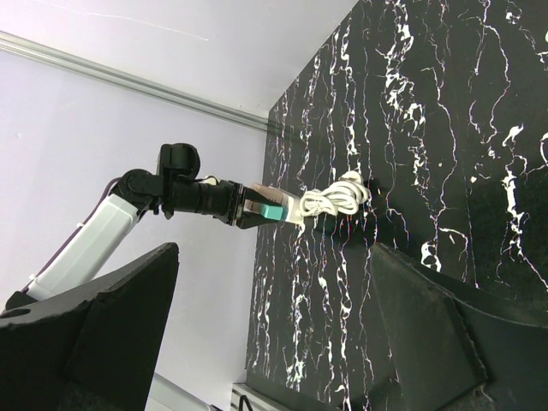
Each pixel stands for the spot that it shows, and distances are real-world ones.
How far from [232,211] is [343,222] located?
0.20 meters

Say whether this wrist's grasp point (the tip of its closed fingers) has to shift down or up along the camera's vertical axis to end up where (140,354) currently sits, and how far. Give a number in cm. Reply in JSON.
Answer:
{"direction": "down", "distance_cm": 2.8}

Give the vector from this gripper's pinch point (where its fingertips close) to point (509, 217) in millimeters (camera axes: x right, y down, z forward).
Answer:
(212, -12, 151)

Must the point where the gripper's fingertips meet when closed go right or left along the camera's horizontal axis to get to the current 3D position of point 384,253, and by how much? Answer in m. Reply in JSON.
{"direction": "right", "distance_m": 0.044}

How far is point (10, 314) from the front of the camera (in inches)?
3.00

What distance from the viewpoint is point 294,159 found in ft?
2.50

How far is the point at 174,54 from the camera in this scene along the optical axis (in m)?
0.80

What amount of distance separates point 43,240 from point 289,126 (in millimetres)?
617

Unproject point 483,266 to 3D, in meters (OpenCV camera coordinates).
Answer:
(0.194, 0.054, 0.313)

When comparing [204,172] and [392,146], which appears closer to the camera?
[392,146]

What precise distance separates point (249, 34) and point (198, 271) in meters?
0.57

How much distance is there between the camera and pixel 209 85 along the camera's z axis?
2.962ft

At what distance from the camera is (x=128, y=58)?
823mm

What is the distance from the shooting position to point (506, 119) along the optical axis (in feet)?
1.05

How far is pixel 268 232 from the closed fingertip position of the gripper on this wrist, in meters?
0.66

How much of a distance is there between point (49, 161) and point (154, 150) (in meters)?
0.24

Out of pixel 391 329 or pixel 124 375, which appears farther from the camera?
pixel 391 329

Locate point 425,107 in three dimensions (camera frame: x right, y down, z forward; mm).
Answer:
(188, -129, 424)

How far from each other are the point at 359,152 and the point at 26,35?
0.82m

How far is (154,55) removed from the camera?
2.651 ft

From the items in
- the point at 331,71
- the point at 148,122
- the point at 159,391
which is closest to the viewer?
the point at 159,391

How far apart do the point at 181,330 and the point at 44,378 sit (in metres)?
0.80

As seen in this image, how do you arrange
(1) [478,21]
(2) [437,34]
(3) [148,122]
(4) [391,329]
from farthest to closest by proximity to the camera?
(3) [148,122] → (2) [437,34] → (1) [478,21] → (4) [391,329]

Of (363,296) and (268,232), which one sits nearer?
(363,296)

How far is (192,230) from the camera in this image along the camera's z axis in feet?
2.85

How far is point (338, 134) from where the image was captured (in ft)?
1.99

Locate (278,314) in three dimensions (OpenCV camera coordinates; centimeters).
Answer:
(0.3, 21.2, 67.4)
